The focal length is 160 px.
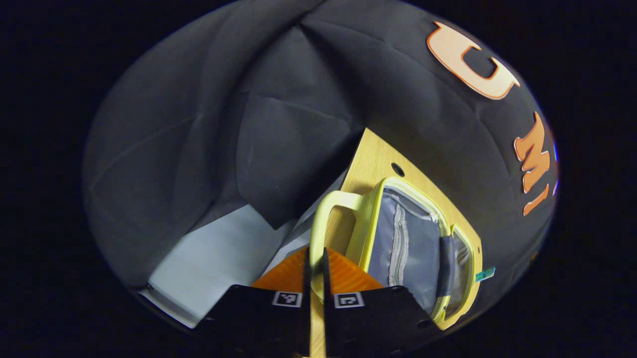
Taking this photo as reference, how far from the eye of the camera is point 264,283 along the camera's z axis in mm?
85
